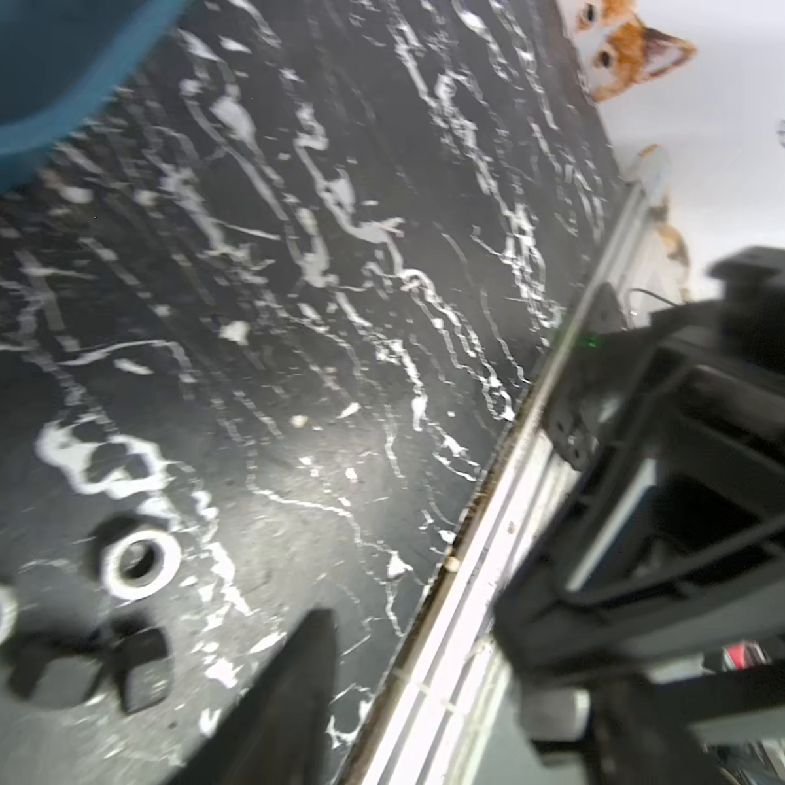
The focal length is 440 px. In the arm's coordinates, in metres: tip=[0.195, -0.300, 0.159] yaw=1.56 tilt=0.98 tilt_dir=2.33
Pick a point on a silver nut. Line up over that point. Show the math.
Silver nut: pixel (140, 557)
Where the gripper would land: (457, 631)
Gap right in the image ≈ -0.028 m
Gap up in the image ≈ -0.001 m
Image right, in the arm's axes = (cos(yaw), sin(yaw)) = (cos(1.56), sin(1.56)) = (0.011, 1.000)
Image up, in the arm's axes = (-sin(yaw), cos(yaw)) = (-1.000, 0.011)
Move = gap right × image right + gap up × image up = -0.028 × (0.011, 1.000) + (-0.001) × (-1.000, 0.011) = (0.001, -0.028) m
Target = tip + move = (0.195, -0.300) + (0.001, -0.028) = (0.196, -0.328) m
Distance to move = √(0.001² + (-0.028)²) = 0.028 m
Lined up to begin with (within 0.02 m)? 0.028 ≥ 0.02, so no
